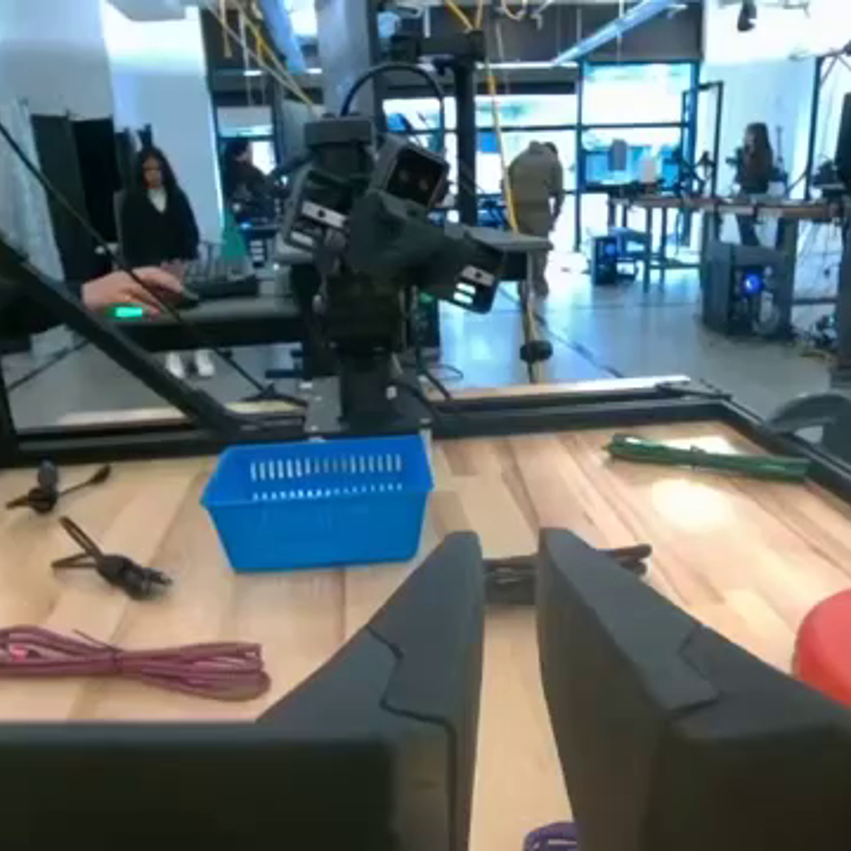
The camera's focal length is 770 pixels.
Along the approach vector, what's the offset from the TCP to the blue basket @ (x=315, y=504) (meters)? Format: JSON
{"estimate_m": 0.353}
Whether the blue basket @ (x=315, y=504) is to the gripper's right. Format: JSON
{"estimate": false}
